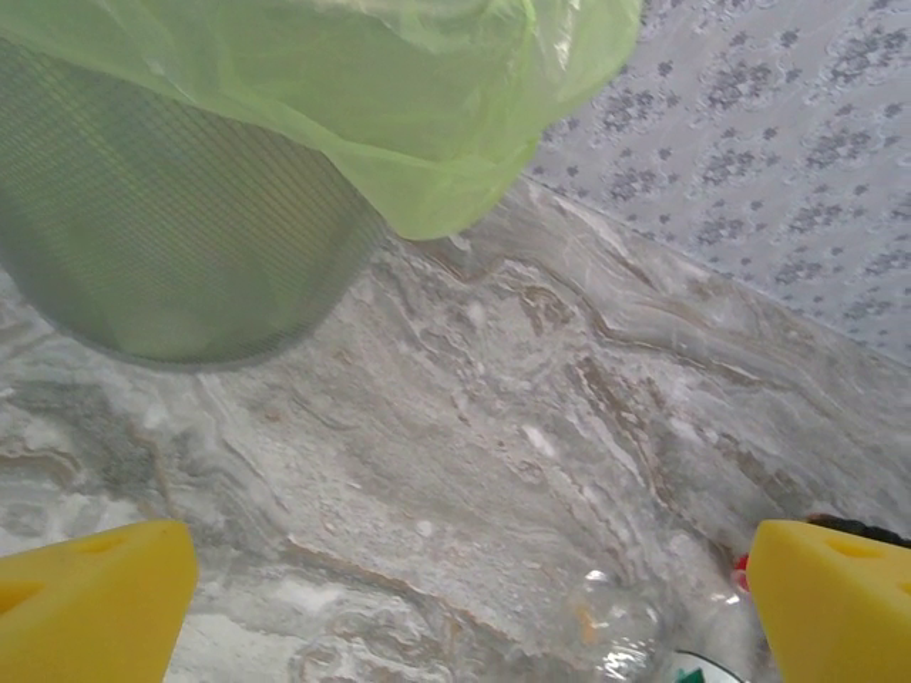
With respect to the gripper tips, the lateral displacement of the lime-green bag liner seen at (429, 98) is 0.011 m left.
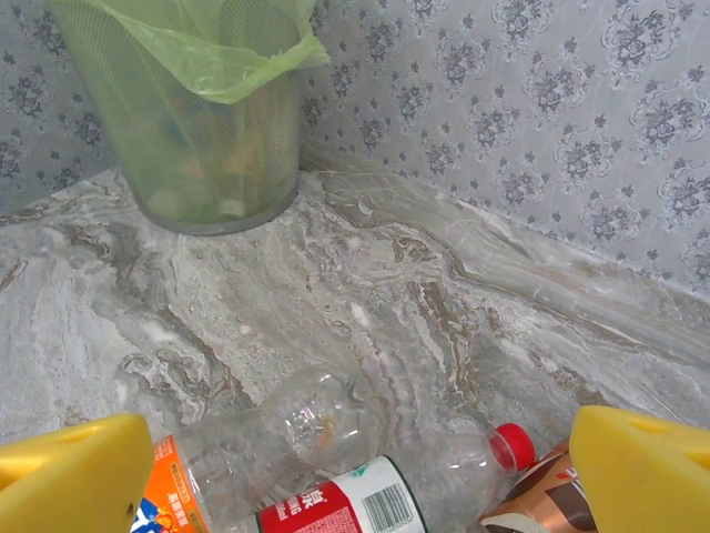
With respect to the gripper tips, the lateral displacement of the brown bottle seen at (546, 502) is 0.121 m right.
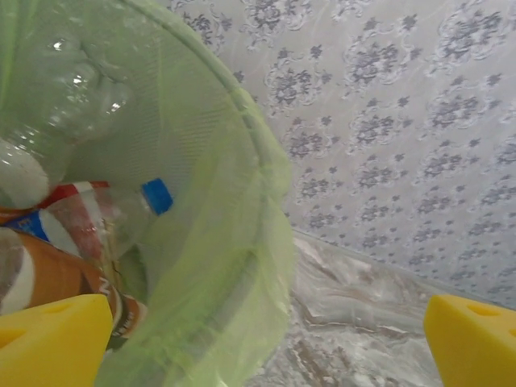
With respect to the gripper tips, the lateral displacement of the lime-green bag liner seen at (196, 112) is 0.050 m left.
